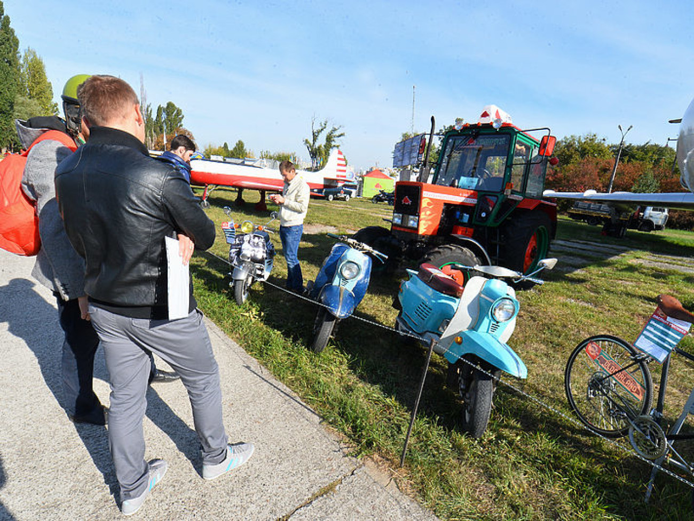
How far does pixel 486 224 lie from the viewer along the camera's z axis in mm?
5422

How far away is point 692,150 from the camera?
185cm

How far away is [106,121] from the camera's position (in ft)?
4.99

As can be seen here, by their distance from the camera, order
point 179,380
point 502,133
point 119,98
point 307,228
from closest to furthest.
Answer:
point 119,98, point 179,380, point 502,133, point 307,228

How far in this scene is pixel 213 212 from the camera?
39.0ft

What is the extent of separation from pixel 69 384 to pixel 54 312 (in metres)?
1.98

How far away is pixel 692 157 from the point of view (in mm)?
1861

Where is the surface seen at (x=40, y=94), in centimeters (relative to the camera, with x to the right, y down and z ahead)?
(-4007, -2162, 4588)

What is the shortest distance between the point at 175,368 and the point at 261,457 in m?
0.88

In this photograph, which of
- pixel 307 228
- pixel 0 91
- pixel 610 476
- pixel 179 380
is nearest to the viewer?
pixel 610 476

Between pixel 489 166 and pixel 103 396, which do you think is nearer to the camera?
pixel 103 396

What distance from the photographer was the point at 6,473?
1867 millimetres

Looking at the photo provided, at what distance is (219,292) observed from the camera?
15.7ft

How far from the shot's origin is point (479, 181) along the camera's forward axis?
18.7ft

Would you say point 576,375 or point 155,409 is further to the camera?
point 576,375

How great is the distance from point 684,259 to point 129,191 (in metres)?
16.0

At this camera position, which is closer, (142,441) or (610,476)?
(142,441)

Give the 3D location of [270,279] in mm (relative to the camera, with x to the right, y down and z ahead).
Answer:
(-1202, 293, 5512)

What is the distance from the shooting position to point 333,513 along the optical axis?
183 centimetres

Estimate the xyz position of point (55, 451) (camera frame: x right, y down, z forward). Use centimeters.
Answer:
(-169, 111, 204)

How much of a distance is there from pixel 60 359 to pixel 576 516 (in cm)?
389

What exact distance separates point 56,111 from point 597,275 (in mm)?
61456

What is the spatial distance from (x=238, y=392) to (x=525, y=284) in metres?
5.30
